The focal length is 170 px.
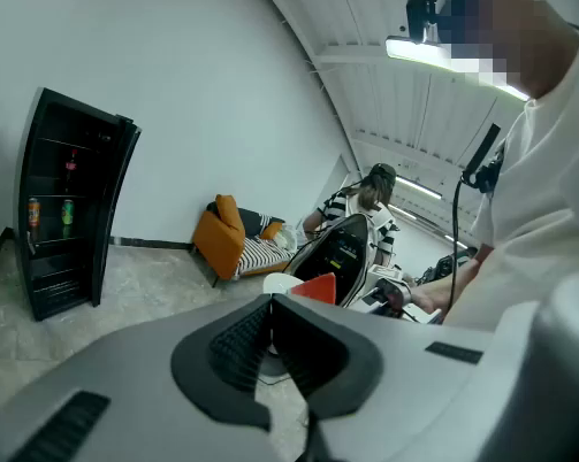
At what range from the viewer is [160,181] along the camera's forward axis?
110.9cm

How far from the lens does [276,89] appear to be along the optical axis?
1.385 meters

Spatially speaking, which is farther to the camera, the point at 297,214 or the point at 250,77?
the point at 297,214

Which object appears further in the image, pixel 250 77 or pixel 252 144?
pixel 252 144

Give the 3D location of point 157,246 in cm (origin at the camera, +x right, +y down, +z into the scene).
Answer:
(-119.0, 16.9, 132.8)

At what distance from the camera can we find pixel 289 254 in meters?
2.098

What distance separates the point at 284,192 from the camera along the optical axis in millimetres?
2336

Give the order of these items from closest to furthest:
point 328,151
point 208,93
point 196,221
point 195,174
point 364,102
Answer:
1. point 208,93
2. point 195,174
3. point 196,221
4. point 364,102
5. point 328,151

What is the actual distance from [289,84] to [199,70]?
969 millimetres

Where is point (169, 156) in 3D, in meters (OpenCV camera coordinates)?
(-0.910, -0.553, 1.068)

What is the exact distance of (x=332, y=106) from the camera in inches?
82.42

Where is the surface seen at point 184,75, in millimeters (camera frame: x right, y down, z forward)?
(-721, -1083, 799)

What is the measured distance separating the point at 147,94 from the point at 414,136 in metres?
2.991

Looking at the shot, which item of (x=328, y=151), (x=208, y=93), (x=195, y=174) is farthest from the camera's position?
(x=328, y=151)

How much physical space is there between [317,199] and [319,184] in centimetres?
29.9

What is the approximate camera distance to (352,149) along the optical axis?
303.6 cm

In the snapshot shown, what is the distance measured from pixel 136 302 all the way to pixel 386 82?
2.897 meters

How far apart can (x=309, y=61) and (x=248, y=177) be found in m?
1.511

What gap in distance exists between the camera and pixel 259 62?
110.4 centimetres

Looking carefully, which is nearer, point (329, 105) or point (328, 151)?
point (329, 105)

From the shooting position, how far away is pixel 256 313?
0.092 m

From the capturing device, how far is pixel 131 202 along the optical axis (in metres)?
1.008

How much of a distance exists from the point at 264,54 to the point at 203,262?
2.075m
